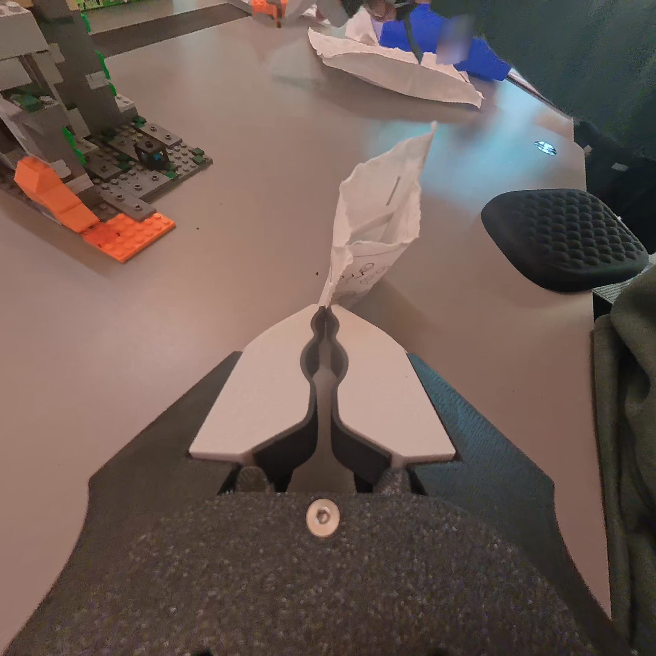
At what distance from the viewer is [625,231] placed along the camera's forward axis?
0.310 metres

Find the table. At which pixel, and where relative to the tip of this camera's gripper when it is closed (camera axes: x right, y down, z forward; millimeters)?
[248,142], offset (-79, -178, 134)

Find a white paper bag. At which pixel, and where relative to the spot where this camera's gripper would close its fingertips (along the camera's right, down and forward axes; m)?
(379, 213), offset (0.026, -0.046, -0.011)

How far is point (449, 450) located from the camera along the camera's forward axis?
0.213 feet

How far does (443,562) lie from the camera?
0.144 feet

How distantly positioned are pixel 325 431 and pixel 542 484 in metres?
0.133

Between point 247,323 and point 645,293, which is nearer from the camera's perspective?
point 247,323

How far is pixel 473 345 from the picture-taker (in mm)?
211

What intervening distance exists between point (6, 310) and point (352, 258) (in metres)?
0.198

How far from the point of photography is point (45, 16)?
16.7 cm

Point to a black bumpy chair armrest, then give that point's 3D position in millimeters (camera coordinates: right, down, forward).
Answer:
[564, 237], at (232, -89, 271)

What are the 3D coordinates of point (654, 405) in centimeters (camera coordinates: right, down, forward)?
(19.6, 4.7, 16.5)

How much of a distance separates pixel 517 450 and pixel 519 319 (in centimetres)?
20.8

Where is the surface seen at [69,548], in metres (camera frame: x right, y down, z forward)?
(-0.109, 0.093, 0.116)

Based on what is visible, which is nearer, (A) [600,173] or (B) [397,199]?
(B) [397,199]

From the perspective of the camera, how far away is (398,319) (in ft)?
0.686

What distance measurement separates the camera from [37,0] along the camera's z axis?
0.525 feet

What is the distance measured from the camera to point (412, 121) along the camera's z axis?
0.373m

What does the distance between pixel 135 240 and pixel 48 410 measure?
0.377 ft

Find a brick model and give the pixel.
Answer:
(81, 153)

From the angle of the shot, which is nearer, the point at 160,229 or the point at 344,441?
the point at 344,441
